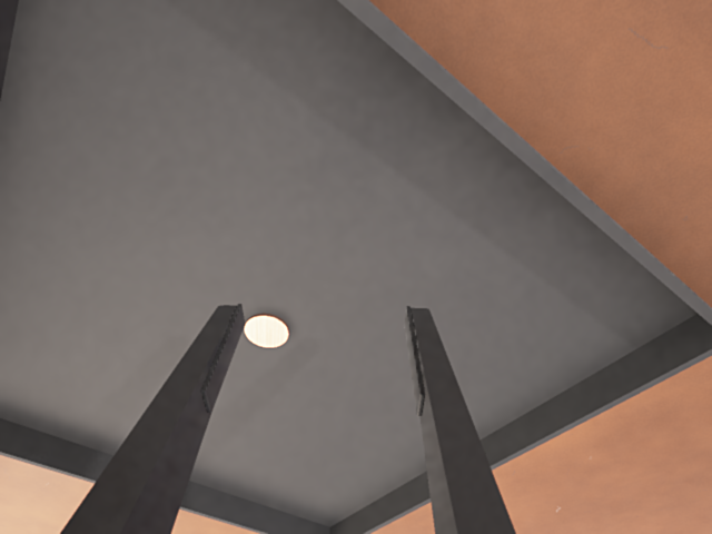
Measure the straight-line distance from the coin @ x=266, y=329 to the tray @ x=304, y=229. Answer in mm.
Approx. 53mm
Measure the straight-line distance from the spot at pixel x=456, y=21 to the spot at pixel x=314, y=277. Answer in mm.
Approx. 97mm
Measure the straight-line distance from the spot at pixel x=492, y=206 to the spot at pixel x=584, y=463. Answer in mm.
Approx. 196mm
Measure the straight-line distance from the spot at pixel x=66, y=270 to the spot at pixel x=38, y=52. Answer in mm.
Approx. 82mm
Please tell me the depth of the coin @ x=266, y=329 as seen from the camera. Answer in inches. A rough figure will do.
Approx. 7in
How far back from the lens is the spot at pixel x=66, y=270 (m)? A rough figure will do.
Approx. 0.16m
